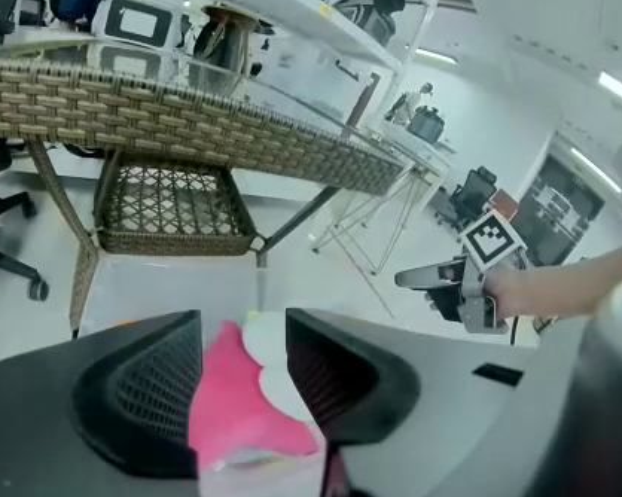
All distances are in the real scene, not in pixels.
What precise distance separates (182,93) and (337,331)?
19.2cm

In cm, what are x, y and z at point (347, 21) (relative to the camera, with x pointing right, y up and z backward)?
(21.6, 86.4, -63.9)

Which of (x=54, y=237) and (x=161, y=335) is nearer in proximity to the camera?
(x=161, y=335)

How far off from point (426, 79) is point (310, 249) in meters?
5.139

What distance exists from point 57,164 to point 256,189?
90.7 centimetres

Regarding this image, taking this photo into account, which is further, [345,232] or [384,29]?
[345,232]

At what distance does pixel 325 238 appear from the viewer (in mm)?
1402

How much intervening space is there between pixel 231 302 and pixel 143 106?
56.2 centimetres

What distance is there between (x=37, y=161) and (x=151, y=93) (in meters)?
0.188

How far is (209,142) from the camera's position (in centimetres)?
17.4

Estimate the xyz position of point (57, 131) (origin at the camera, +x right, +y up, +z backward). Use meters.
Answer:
(-0.195, 0.085, -0.086)

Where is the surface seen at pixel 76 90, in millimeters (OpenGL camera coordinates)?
(-165, 112, -77)

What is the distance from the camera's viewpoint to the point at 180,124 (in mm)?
147

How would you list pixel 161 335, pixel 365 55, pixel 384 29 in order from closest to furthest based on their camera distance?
1. pixel 161 335
2. pixel 384 29
3. pixel 365 55

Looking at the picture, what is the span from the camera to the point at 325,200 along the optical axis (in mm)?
433

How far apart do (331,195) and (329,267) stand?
83.7 centimetres

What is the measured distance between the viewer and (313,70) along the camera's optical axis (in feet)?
3.027

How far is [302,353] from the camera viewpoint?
96 mm

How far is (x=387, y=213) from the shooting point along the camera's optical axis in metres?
2.353

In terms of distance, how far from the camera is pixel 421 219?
9.794 ft

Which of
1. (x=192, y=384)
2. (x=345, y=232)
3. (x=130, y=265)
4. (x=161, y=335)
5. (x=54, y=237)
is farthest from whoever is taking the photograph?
(x=345, y=232)

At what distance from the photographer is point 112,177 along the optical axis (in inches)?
15.48

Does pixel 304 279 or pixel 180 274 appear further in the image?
pixel 304 279
